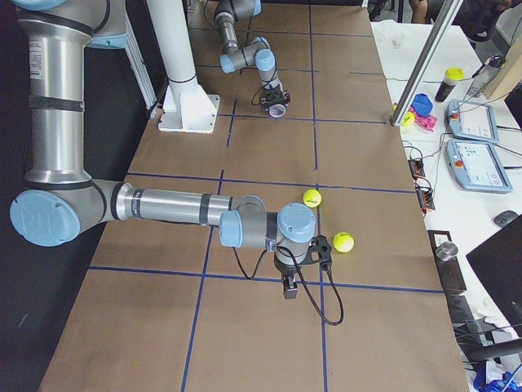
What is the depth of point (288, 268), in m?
0.703
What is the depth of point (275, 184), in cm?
124.0
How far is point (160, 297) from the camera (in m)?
0.980
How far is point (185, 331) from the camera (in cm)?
92.5
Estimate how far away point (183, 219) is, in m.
0.736
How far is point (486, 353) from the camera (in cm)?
92.8
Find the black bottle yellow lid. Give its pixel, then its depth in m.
(453, 75), 1.561 m
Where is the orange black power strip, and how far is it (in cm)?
(416, 166), 138.2 cm
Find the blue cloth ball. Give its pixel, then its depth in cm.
(422, 104), 167.0 cm
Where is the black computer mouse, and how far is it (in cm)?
(502, 218), 125.2 cm
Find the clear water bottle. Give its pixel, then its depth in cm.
(488, 72), 164.7 cm
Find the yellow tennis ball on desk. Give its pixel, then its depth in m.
(409, 118), 1.548 m
